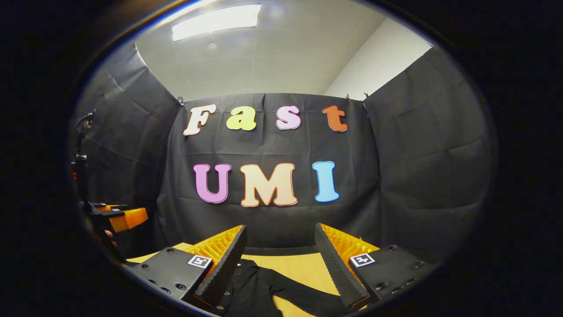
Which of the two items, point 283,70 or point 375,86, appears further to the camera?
point 283,70

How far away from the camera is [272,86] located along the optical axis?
211.6 centimetres

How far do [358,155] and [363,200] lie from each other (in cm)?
36.6

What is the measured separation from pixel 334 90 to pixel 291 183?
2049mm

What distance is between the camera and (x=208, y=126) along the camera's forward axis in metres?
0.971

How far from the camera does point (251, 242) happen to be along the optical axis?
81.6 cm

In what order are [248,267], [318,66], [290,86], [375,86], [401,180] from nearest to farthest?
[248,267]
[401,180]
[375,86]
[318,66]
[290,86]

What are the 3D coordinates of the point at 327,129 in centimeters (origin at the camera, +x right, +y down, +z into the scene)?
(36.5, -36.5, 100.2)

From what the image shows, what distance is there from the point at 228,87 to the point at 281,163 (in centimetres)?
209.2

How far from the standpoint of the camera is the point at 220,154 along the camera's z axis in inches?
37.00

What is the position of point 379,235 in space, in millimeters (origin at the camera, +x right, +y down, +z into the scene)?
(765, 545, 802)

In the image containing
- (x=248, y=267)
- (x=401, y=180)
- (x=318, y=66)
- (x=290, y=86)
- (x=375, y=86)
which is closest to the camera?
(x=248, y=267)

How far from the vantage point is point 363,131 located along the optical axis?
994 millimetres

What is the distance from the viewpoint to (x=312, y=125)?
1010 millimetres

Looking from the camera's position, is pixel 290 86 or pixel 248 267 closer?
pixel 248 267

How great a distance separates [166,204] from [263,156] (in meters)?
0.811

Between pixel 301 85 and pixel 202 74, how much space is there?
170.4cm

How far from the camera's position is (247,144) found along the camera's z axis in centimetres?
96.9

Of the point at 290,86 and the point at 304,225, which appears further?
the point at 290,86

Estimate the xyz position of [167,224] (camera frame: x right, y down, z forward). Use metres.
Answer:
(-0.816, 0.438, 0.754)

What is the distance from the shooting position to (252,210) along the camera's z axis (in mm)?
860

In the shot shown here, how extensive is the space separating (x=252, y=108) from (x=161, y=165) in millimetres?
892

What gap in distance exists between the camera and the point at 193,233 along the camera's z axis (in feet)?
2.657
